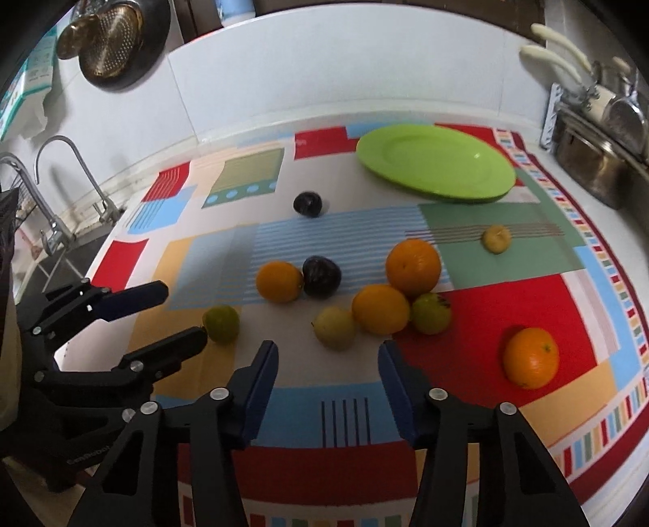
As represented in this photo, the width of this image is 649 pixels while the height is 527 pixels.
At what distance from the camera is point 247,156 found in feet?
1.216

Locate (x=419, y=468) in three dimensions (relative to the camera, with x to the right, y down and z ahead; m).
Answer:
(0.053, 0.110, 0.107)

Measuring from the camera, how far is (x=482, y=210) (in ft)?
0.746

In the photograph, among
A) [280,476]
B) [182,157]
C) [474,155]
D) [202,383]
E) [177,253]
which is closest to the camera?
[280,476]

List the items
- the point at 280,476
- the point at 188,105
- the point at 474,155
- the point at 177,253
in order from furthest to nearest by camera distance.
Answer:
the point at 188,105
the point at 474,155
the point at 177,253
the point at 280,476

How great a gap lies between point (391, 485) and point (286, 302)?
149 millimetres

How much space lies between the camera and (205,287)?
0.211 meters

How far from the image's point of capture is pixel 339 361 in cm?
15.7

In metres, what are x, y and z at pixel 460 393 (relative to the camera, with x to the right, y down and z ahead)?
(0.083, 0.072, 0.130)

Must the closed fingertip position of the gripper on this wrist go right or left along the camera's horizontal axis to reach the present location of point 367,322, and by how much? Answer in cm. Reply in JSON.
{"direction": "right", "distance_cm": 2.3}

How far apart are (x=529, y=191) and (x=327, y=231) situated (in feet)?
0.944

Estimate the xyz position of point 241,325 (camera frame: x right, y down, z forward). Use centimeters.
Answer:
(-6.7, 3.6, 18.2)

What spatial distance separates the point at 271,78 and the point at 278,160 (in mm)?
151

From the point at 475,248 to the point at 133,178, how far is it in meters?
0.627

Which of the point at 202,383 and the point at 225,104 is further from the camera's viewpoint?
the point at 225,104

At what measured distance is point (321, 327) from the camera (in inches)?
6.00

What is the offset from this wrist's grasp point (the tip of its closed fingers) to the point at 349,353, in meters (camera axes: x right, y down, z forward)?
(0.013, 0.013, 0.030)

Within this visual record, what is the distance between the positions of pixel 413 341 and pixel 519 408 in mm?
95

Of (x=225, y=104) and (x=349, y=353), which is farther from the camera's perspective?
(x=225, y=104)

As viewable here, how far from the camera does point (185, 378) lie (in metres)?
0.158

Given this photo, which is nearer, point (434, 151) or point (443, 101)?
point (434, 151)

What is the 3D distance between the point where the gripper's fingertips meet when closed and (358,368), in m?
0.036

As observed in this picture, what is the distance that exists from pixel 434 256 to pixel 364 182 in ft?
0.520

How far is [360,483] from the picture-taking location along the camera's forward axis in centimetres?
10.7

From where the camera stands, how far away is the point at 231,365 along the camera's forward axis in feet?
0.532

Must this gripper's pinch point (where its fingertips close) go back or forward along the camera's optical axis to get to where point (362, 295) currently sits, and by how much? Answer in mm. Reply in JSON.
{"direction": "forward", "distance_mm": 26}

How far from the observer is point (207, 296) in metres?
0.204
